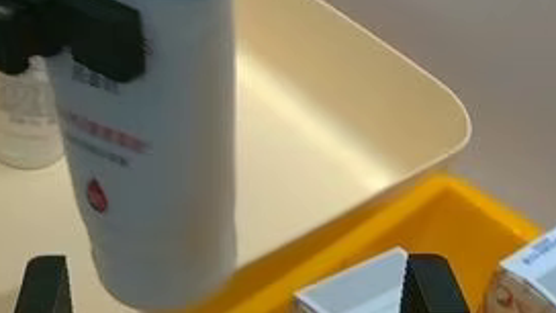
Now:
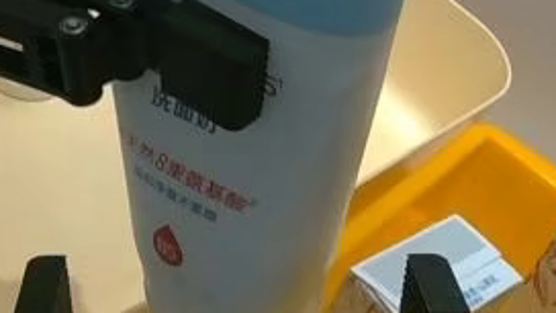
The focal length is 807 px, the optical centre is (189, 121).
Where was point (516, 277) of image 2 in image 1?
hidden
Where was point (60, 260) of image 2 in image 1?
on the gripper
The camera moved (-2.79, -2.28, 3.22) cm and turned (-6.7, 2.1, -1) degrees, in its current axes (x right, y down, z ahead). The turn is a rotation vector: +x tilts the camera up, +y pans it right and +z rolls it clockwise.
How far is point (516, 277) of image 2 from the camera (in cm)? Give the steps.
In image 1: hidden, so can't triangulate
Depth by eye ≈ 29.1 cm
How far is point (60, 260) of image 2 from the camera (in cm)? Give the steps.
In image 1: it moves with the camera, so can't triangulate
Depth by eye ≈ 16.4 cm
